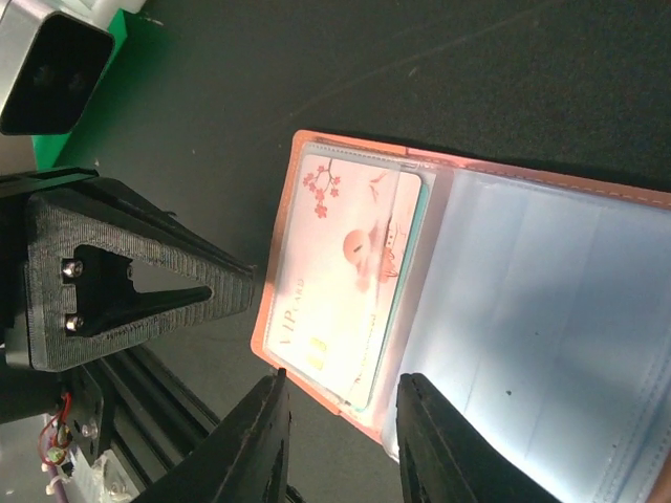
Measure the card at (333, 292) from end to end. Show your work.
Physical span ~ 8.8 cm
Edge pixels: (314, 380), (362, 163)
Span in the image = sqrt((362 - 314)**2 + (380 - 163)**2) = 222 px
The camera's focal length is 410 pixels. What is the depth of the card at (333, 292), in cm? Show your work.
Depth = focal length * physical span / span in the image = 410 * 8.8 / 222 = 16.3 cm
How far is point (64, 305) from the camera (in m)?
0.15
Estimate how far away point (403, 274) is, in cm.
13.9
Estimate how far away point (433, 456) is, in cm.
6.7
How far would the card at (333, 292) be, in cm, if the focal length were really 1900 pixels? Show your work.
Depth = focal length * physical span / span in the image = 1900 * 8.8 / 222 = 75.3 cm
